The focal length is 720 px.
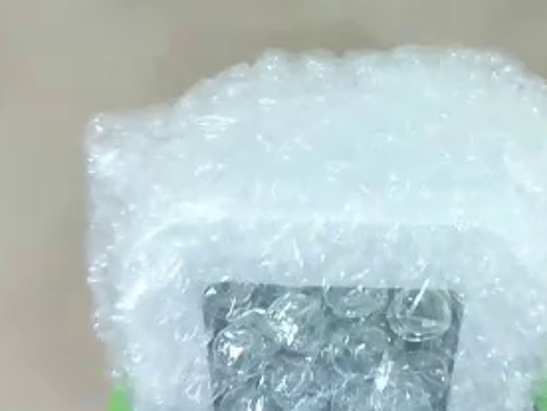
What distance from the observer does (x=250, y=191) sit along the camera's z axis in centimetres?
9.8

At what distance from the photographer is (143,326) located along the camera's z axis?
0.105 metres

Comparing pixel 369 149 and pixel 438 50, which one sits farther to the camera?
pixel 438 50

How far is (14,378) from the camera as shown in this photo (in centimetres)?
35.3

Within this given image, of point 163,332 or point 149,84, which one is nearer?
point 163,332

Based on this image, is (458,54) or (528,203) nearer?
(528,203)

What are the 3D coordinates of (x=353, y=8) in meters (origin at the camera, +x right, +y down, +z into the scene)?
(0.033, -0.081, 0.291)

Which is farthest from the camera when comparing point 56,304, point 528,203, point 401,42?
point 56,304

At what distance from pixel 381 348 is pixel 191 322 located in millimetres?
28

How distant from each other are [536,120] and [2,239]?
0.915ft

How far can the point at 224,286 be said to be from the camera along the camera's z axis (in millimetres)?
100

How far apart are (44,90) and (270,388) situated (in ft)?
0.777

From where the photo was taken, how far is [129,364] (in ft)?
0.359

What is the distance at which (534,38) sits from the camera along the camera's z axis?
291 millimetres

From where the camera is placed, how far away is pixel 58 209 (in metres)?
0.323

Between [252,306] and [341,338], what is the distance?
0.53 inches

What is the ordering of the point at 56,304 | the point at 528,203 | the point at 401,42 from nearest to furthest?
the point at 528,203, the point at 401,42, the point at 56,304

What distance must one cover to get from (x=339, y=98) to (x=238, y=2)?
0.189 meters

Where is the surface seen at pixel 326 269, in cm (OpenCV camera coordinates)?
(0.7, 0.9, 9.7)

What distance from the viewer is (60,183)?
0.319m

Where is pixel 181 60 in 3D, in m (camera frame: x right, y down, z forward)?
(-0.040, -0.061, 0.300)

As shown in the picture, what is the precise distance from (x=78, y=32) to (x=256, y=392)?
23.1cm

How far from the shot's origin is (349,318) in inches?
3.94
